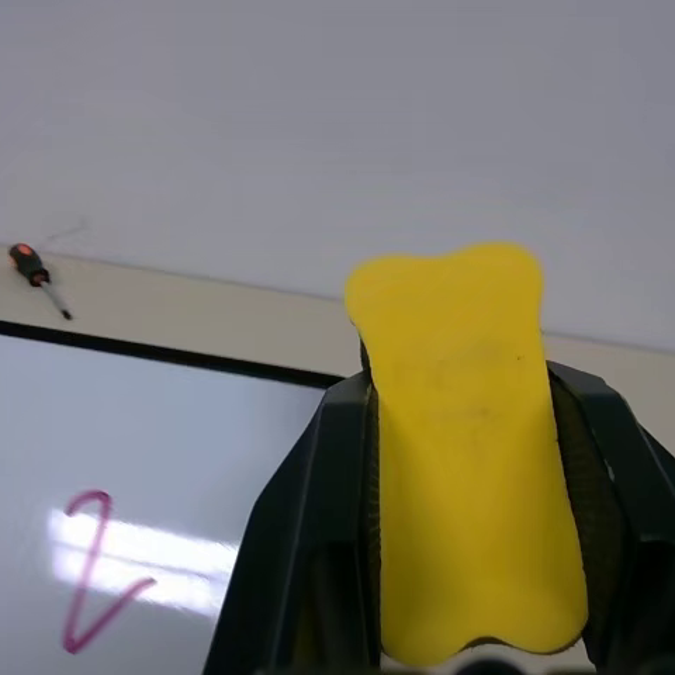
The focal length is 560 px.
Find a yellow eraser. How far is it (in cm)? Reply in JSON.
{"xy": [466, 450], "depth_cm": 8.6}
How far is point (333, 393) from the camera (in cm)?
9.1
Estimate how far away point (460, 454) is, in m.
0.086
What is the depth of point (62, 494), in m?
0.145
